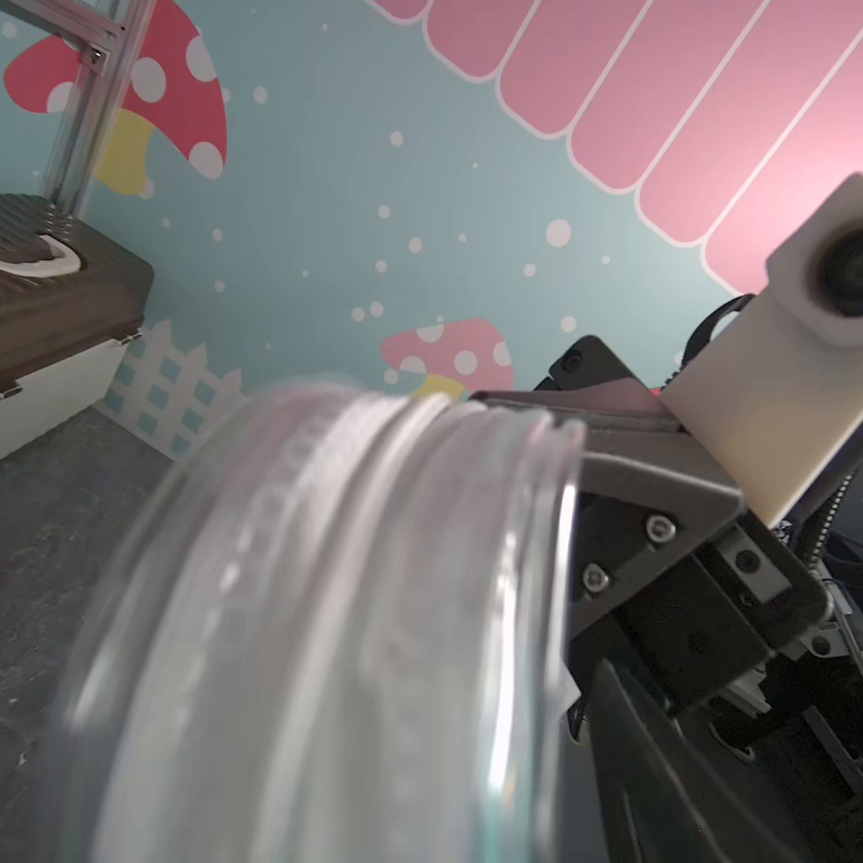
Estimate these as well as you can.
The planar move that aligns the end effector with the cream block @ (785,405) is ten centimetres right and three centimetres up.
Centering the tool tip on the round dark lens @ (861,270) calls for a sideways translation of ten centimetres right.
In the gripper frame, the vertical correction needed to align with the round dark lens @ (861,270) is seven centimetres up.
